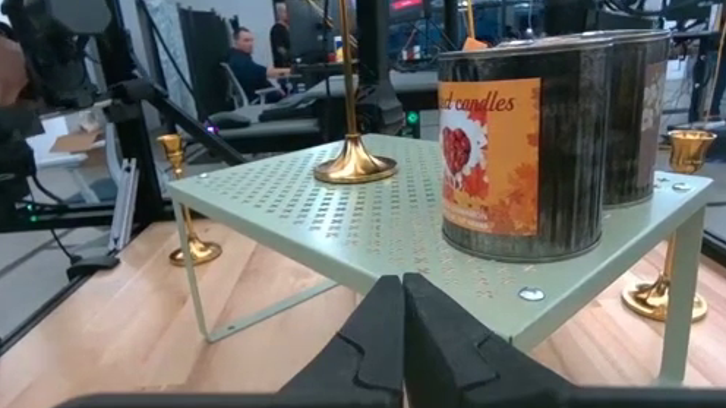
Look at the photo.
Taking 76cm as the threshold, is point x=107, y=383 beyond it from the camera? Format: JSON
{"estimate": false}

Work out how far point x=657, y=249 is from the camera's viewpoint. [centimetres] Format: JSON
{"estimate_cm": 54.8}

Tell me the distance between point x=524, y=54 and point x=460, y=123. [centimetres] Format: JSON
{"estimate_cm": 3.8}

Which one is more distant from the lens: point x=147, y=223 or point x=524, y=54? Format: JSON
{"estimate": "point x=147, y=223"}

Point x=107, y=325 — depth? [centimetres] Format: JSON
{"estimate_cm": 47.3}

What depth does the camera see point x=299, y=243 at? [centimetres] Format: JSON
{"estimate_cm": 24.6}

Find the depth of point x=460, y=123. [centimetres] Format: JSON
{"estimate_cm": 20.5}

how far is it point x=299, y=243 to point x=147, y=223
[centimetres] Format: JSON
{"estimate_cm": 60.3}

